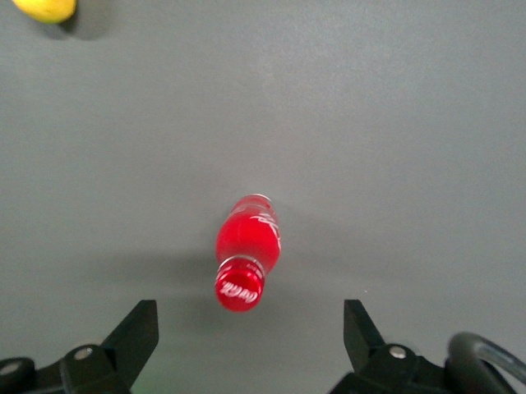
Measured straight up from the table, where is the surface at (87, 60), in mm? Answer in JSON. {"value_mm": 0}
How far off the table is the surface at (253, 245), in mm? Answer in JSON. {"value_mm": 145}
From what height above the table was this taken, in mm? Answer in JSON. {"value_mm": 348}
